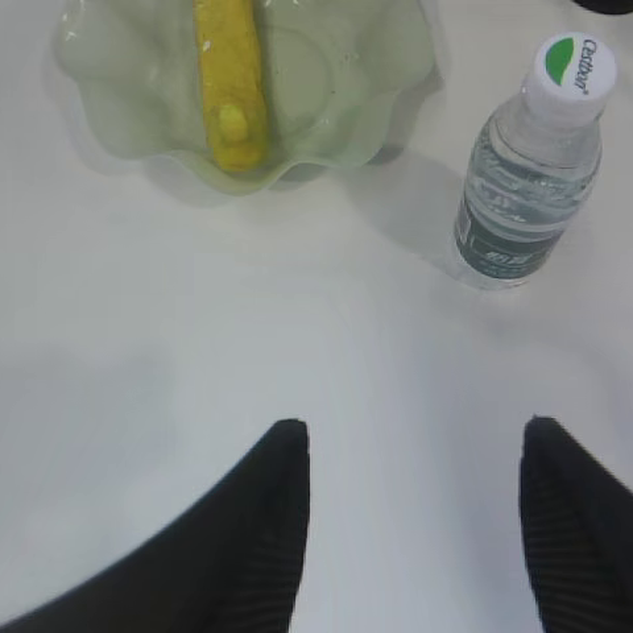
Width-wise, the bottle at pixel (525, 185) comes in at 5.6 cm.
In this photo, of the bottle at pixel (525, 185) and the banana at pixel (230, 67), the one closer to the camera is the bottle.
